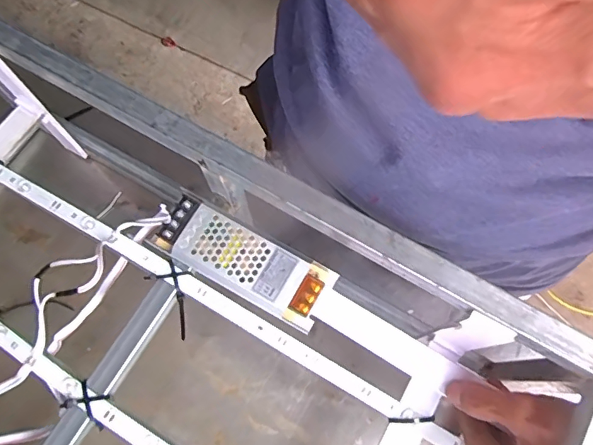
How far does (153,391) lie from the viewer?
463 millimetres

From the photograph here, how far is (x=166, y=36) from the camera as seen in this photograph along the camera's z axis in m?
1.514

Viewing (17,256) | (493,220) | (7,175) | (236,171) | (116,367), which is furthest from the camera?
(17,256)

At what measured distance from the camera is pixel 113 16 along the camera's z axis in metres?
1.553

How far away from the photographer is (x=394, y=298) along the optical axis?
49.6 centimetres

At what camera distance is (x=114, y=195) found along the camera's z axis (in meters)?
0.533

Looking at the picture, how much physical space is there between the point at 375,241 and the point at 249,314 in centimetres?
13.5

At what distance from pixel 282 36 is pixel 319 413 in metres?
0.345

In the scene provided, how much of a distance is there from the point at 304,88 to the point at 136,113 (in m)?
0.123

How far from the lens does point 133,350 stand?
0.369 metres

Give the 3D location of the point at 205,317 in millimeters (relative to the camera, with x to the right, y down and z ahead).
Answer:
(-95, 100, 489)

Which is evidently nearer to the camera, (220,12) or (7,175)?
(7,175)

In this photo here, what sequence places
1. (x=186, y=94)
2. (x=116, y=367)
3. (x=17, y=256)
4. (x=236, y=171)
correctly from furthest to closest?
(x=186, y=94) → (x=17, y=256) → (x=116, y=367) → (x=236, y=171)

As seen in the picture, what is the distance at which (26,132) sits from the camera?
44.9cm

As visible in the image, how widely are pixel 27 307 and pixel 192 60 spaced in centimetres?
115.6

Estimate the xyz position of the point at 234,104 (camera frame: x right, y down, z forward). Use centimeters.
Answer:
(-19.3, -36.4, 144.3)

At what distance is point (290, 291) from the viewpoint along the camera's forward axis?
1.183 feet

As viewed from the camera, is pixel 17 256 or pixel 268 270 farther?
pixel 17 256

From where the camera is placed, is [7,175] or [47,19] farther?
[47,19]

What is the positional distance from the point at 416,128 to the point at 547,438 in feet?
0.683

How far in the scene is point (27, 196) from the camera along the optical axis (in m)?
0.414

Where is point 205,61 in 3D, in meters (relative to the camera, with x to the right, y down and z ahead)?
(-0.291, -0.513, 1.483)

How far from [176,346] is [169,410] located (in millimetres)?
61
